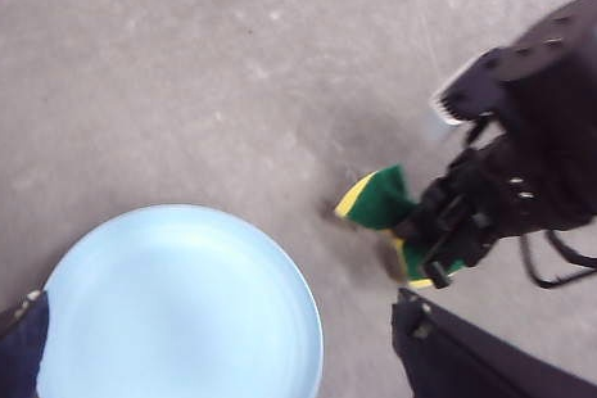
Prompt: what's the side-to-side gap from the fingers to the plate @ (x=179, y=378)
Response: 3.0 cm left.

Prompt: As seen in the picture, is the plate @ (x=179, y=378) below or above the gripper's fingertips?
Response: Below.

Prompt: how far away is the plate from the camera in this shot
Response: 41.1 cm.

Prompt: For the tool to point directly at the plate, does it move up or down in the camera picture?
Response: Down.

